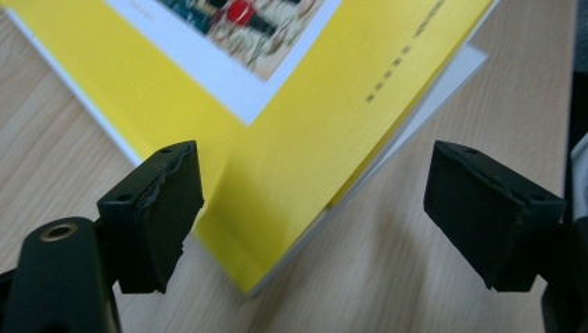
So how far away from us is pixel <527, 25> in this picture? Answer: 0.159 m
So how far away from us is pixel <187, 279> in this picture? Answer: 0.108 m
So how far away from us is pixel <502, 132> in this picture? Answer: 0.130 m
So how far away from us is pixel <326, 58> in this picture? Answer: 0.099 m
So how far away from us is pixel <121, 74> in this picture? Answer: 0.131 m
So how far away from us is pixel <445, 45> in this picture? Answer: 0.083 m
